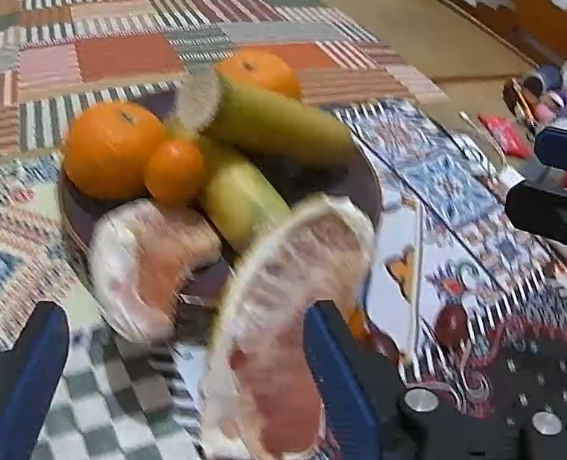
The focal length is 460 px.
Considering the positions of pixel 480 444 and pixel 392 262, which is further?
pixel 392 262

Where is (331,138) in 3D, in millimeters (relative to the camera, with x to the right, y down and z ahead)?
(30, -55, 272)

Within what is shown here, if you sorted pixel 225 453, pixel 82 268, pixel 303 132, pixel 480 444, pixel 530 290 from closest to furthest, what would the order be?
1. pixel 480 444
2. pixel 225 453
3. pixel 82 268
4. pixel 303 132
5. pixel 530 290

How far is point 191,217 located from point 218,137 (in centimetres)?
4.5

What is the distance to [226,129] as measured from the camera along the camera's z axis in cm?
23.1

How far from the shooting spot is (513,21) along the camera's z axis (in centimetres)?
123.0

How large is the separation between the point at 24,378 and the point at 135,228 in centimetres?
12.4

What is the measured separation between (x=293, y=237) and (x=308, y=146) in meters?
0.090

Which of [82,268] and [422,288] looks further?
[422,288]

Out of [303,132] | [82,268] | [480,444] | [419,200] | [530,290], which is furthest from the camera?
[419,200]

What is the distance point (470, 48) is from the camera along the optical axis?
3.696 ft

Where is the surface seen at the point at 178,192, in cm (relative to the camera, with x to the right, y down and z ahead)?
(-5.3, -1.9, 22.7)

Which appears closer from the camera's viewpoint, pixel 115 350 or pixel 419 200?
pixel 115 350

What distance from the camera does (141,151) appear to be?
232mm

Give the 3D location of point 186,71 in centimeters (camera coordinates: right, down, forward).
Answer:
(-16.0, -27.2, 73.8)

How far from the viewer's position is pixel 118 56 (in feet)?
2.427

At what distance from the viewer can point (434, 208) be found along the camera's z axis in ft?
1.048

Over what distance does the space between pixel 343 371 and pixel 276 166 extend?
18.6 cm

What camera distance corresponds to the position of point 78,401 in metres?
0.181

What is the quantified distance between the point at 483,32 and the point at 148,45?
107.9 centimetres

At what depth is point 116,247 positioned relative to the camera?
17.9 cm

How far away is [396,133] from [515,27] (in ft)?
3.988

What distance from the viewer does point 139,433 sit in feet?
0.585
